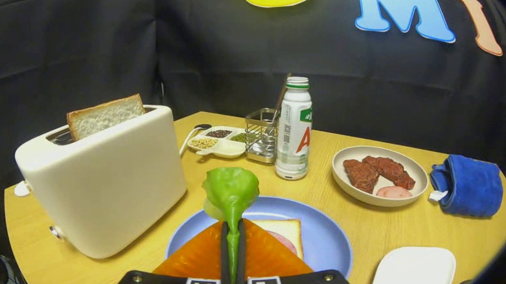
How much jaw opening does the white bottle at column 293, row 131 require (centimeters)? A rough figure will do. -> My estimate is 6cm.
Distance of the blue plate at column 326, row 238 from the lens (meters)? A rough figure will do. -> Close to 0.21m.
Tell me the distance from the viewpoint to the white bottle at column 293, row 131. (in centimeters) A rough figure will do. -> Roughly 33cm.
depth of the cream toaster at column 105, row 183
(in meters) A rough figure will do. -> It's about 0.18m away.
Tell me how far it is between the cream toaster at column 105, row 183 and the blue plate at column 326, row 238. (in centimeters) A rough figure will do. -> They're about 27cm apart.
